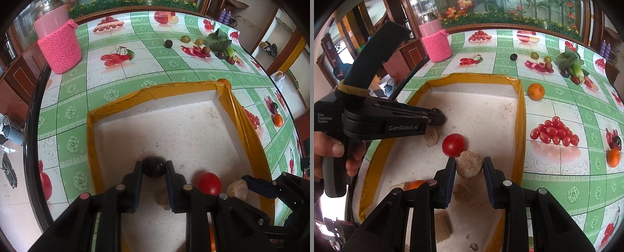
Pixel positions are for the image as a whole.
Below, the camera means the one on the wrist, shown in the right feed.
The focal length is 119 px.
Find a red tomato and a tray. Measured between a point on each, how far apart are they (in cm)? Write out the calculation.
Red tomato: pixel (454, 144), depth: about 14.4 cm
Tray: pixel (521, 116), depth: about 13.3 cm
Gap across the image: about 8.8 cm
Depth gap = 14.4 - 13.3 = 1.1 cm
Distance = sqrt(gap across the image^2 + depth gap^2) = sqrt(8.8^2 + 1.1^2) = 8.9 cm
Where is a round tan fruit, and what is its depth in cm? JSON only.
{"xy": [469, 164], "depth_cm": 11.1}
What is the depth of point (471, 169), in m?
0.109
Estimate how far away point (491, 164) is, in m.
0.100
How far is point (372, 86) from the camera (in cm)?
153.3
